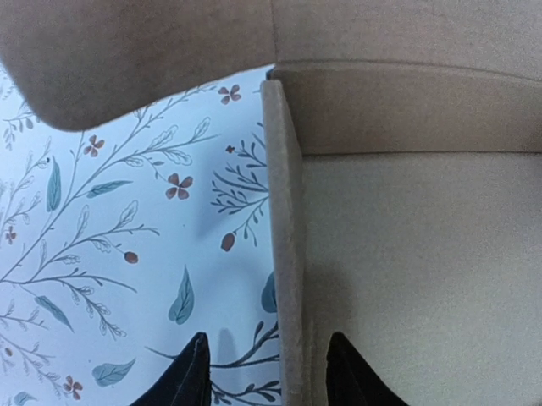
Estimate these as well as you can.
Query: For pixel (257,294) and pixel (290,309), how much farther from the camera is the first (m)?
Result: 0.054
Query: depth of pixel (34,274)
Use m.
Result: 0.129
Query: How far apart are pixel (290,309) and pixel (506,183) in real space, point to point (m)?
Result: 0.134
Query: how far is it pixel (241,388) to pixel (76,365)
Use m.
Result: 0.093
Query: Distance from camera to pixel (241,388): does it exceed 0.2 m? (Y/N)
Result: N
